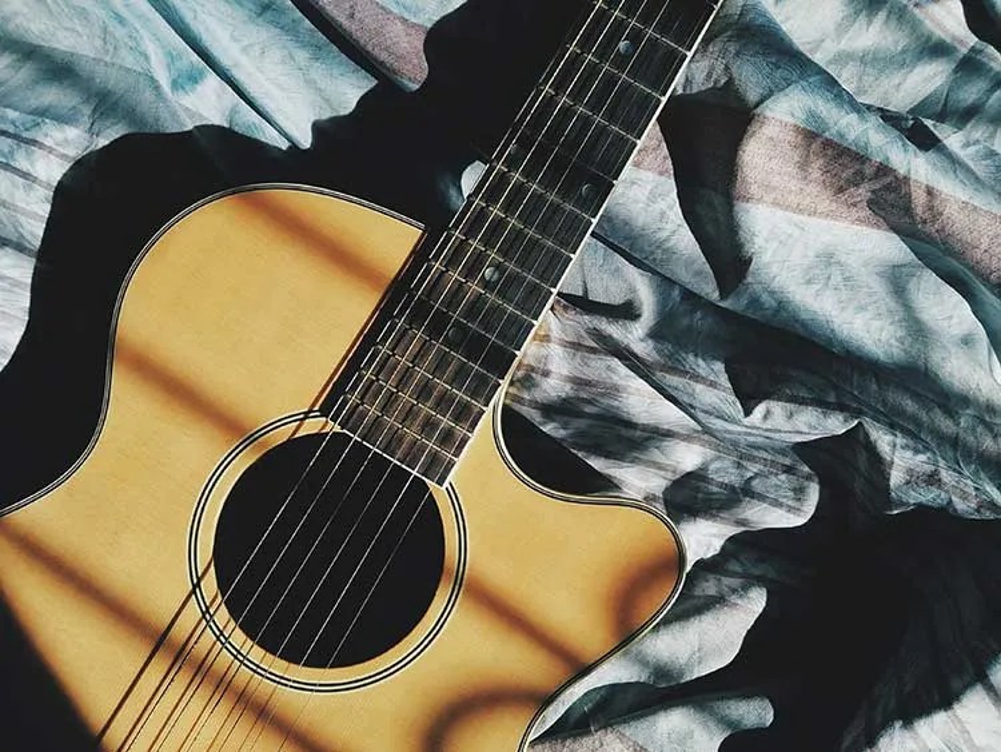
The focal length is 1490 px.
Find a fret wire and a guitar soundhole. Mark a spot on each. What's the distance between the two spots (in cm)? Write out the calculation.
Fret wire: pixel (427, 377), depth ≈ 61.5 cm
Guitar soundhole: pixel (328, 550), depth ≈ 67.2 cm
Offset in the image plane ≈ 9.2 cm
Depth offset = 67.2 - 61.5 = 5.7 cm
Total distance = √(offset in the image plane² + depth offset²) = √(9.2² + 5.7²) = 10.8 cm
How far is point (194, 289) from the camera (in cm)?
61.9
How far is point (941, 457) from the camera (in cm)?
67.1
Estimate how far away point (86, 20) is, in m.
0.673
